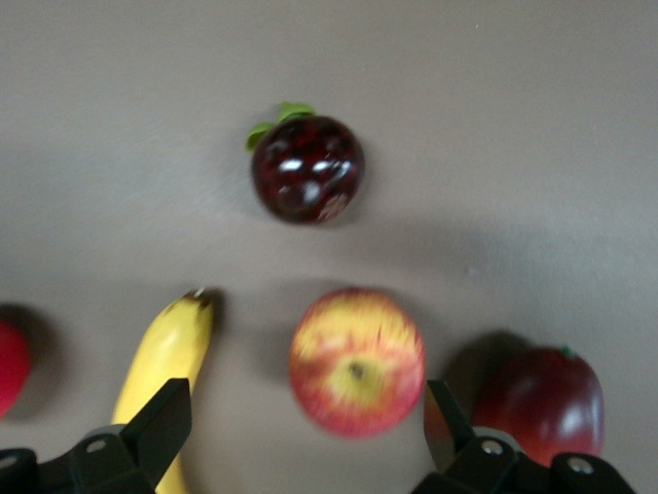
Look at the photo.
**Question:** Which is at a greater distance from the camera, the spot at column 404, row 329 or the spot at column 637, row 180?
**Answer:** The spot at column 637, row 180 lies farther out.

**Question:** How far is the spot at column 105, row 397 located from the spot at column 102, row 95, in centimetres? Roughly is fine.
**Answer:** They're about 19 cm apart.

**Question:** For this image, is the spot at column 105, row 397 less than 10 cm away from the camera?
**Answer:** No

